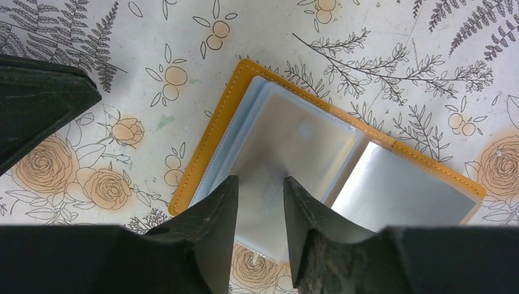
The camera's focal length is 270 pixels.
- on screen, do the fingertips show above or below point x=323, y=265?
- The fingertips appear above point x=323, y=265 in the image.
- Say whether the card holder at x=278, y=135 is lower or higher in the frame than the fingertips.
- In the frame, the card holder at x=278, y=135 appears higher than the fingertips.
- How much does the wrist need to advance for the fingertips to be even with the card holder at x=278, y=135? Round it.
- Around 2cm forward.
